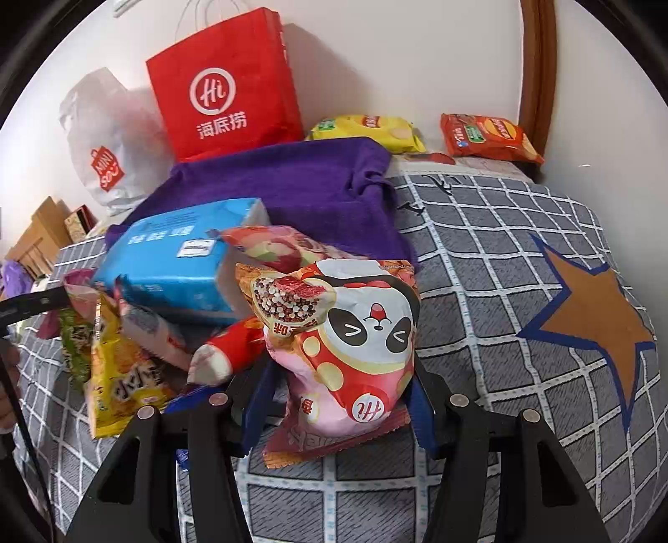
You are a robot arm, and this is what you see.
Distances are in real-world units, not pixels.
> How far is point column 348, row 108 located from point column 312, row 429?
495 mm
> What's the z-distance of point column 528, row 319 from the camera?
140 mm
> depth of point column 454, row 223 relative to point column 434, row 445, how much more
155 mm
> I need to know if point column 312, row 429 is closer than 50 mm to the camera. Answer yes or no.
no
> Quick one: depth of point column 348, row 108?
399 mm
